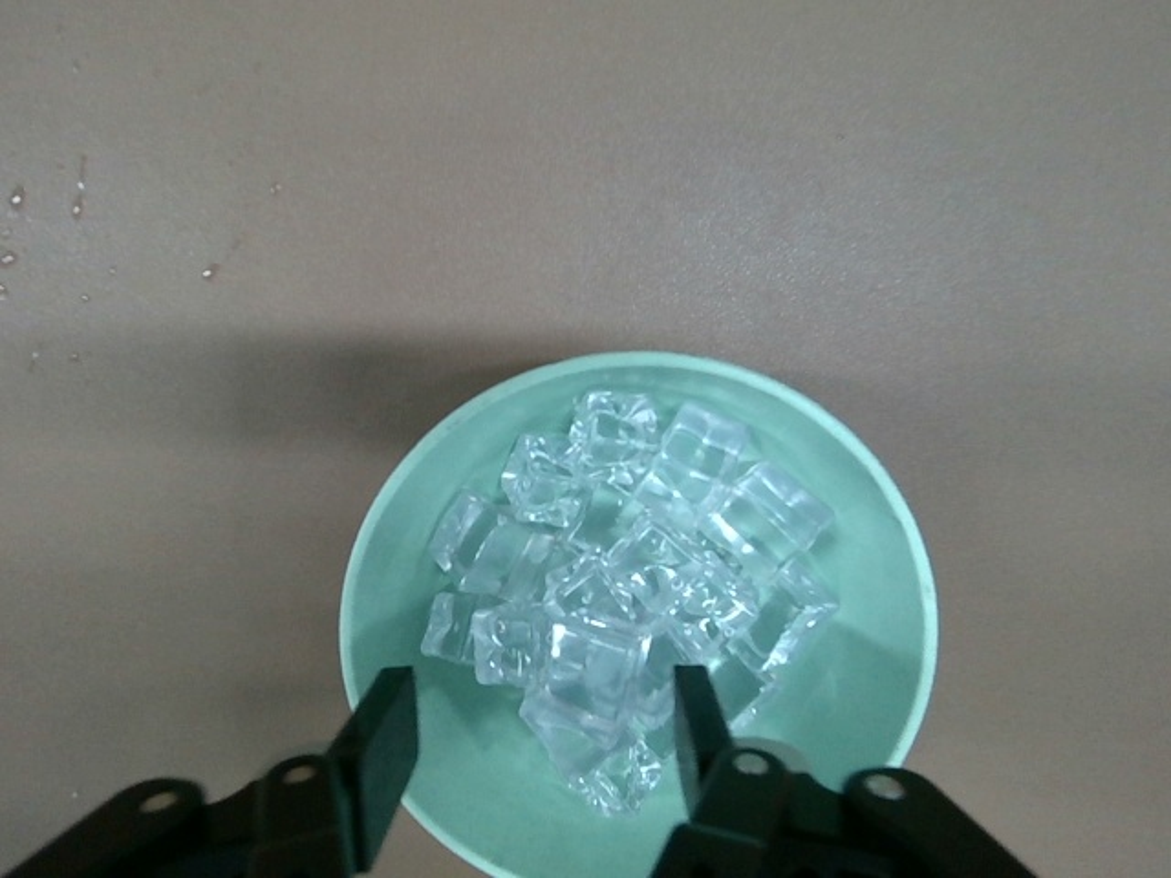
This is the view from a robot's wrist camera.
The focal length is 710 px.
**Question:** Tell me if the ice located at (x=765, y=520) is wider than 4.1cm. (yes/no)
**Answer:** No.

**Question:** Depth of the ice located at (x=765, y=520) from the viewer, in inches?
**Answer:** Roughly 7.1in.

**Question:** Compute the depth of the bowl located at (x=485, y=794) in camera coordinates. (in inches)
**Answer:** Roughly 7.2in.

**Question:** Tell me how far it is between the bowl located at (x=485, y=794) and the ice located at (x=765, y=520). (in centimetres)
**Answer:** Roughly 10.2cm.

